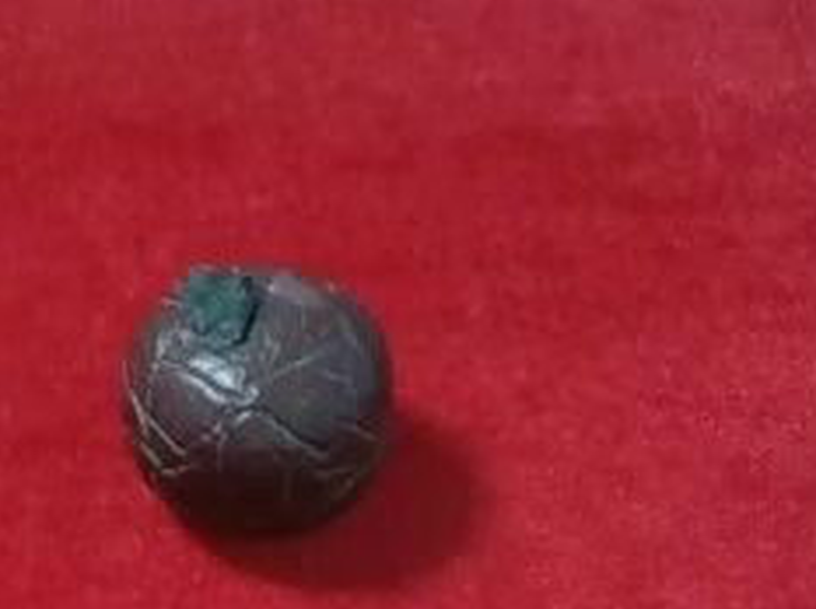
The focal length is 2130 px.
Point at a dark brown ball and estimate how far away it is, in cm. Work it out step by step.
Position in the image: (253, 369)
Endpoints: (127, 400), (390, 400)
Apparent span = 390 - 127 = 263 px
True span ≈ 5.5 cm
Distance from the camera = focal length · true span / apparent span = 2130 · 5.5 / 263 = 44.5 cm
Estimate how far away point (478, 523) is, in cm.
47.7
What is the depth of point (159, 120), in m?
0.56
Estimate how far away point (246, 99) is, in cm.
57.0
